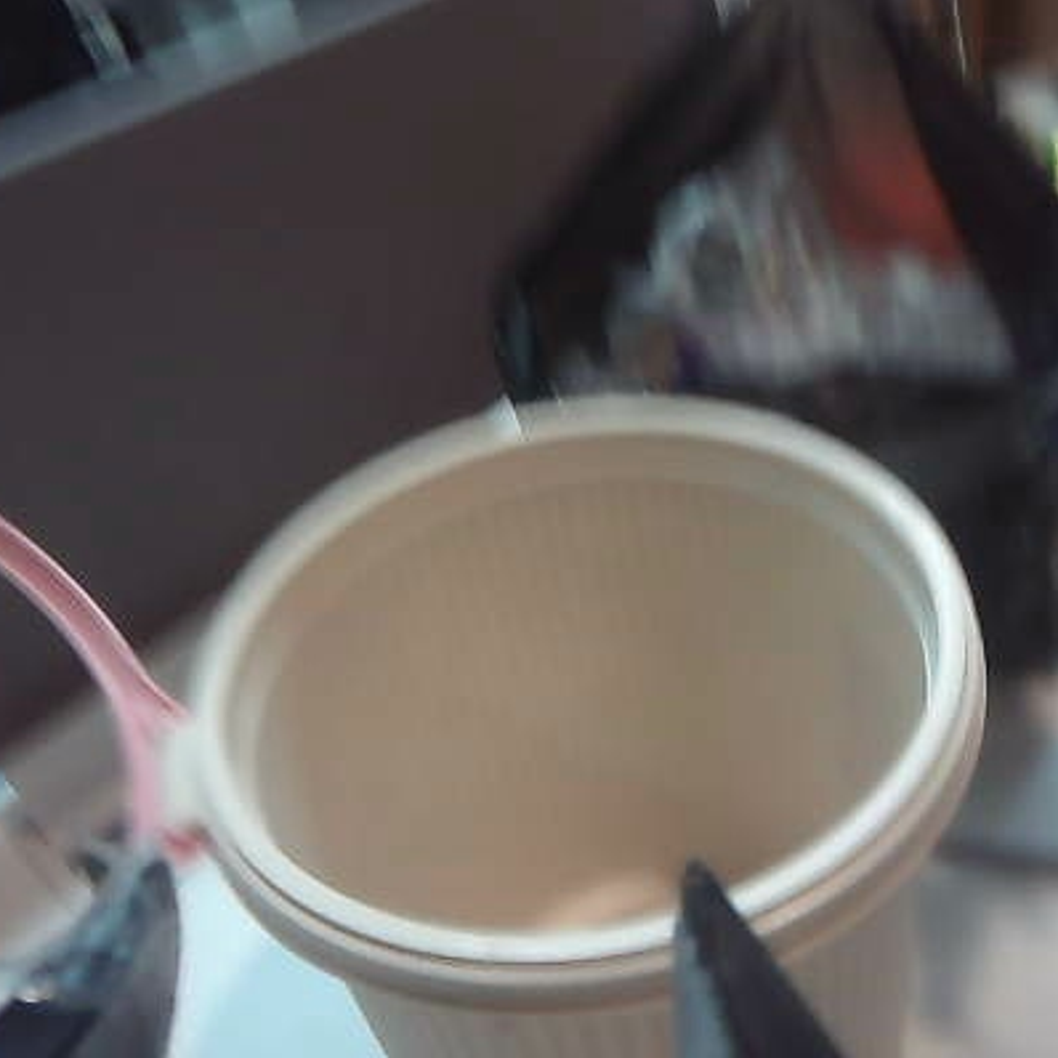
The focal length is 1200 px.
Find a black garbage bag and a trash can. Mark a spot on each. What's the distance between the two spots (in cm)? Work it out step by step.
Black garbage bag: at (836, 291), depth ≈ 57.7 cm
Trash can: at (583, 689), depth ≈ 53.4 cm
Difference in the image plane ≈ 21.9 cm
Depth difference = 57.7 − 53.4 = 4.3 cm
Straight-line distance = √(difference in the image plane² + depth difference²) = √(21.9² + 4.3²) = 22.3 cm
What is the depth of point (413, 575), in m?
0.48
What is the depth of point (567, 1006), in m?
0.29
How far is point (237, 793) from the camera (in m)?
0.36
